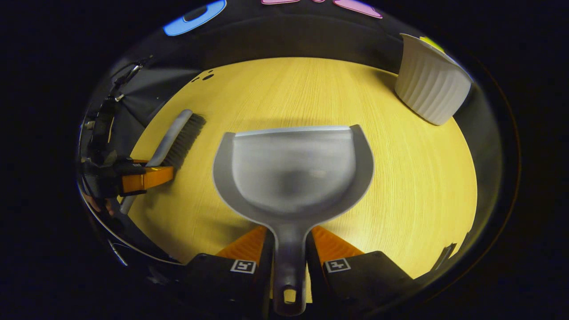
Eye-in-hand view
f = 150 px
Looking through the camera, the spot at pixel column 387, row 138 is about 19 cm away.
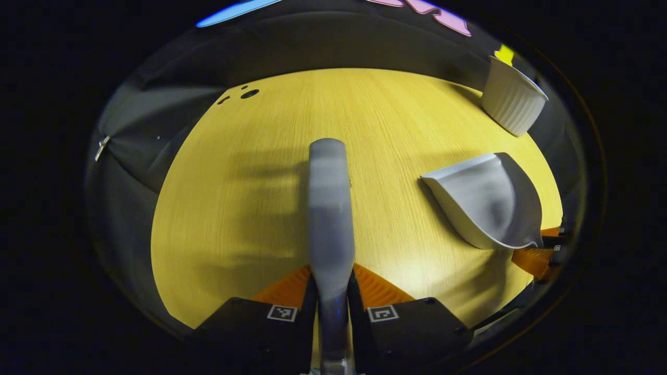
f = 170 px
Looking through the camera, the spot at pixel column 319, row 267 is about 10 cm away.
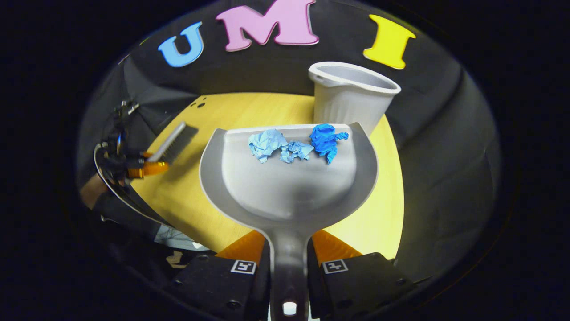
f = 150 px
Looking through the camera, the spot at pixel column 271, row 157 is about 19 cm away.
